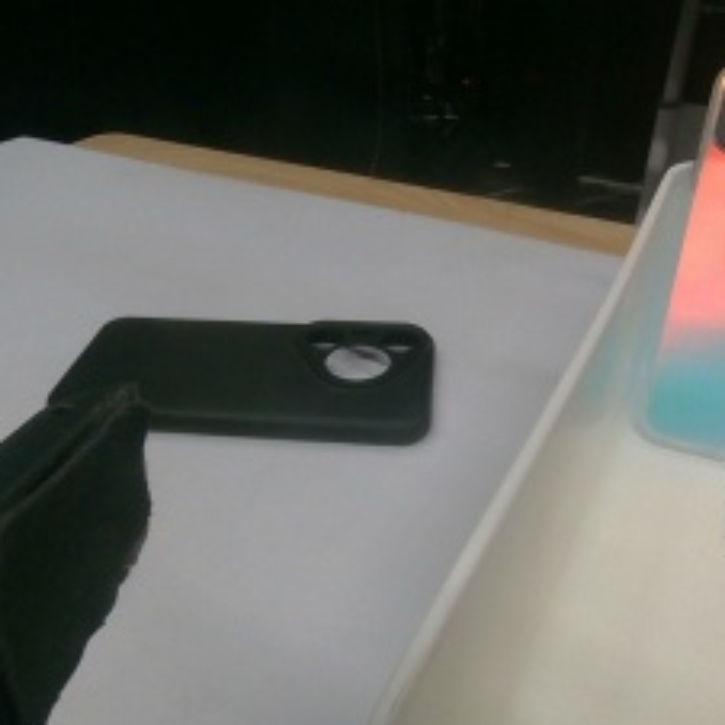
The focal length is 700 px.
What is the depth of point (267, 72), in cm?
148.6
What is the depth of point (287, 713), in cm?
19.2
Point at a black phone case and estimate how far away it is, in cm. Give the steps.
Pixel: (235, 376)
Edge pixels: (74, 364), (432, 387)
Size in the image = √((432 - 74)² + (387 - 364)²) = 359 px
True size ≈ 16.2 cm
Distance from the camera = focal length × true size / size in the image = 700 × 16.2 / 359 = 31.6 cm
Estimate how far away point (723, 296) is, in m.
0.262
